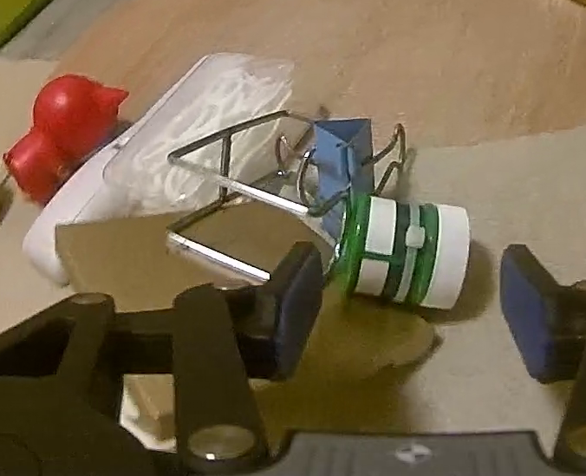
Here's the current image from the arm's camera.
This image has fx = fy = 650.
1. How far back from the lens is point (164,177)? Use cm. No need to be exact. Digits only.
25
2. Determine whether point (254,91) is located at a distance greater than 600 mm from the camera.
nope
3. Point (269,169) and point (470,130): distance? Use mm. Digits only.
80
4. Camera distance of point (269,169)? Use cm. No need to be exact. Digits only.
25
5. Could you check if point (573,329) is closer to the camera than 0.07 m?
nope
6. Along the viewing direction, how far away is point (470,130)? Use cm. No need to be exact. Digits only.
23
